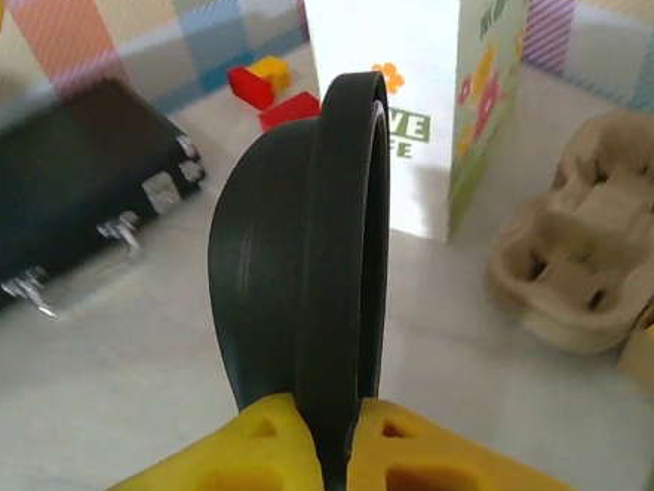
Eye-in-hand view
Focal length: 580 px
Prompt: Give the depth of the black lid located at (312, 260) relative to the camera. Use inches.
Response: Looks like 3.3 inches.

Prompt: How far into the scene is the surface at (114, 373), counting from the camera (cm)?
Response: 47.7 centimeters or so.

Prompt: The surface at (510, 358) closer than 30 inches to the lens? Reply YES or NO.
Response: YES

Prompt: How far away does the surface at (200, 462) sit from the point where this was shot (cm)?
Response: 7.2 centimeters, roughly.

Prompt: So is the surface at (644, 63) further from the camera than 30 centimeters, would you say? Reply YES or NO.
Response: YES

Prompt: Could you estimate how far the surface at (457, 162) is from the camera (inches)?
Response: 17.9 inches.

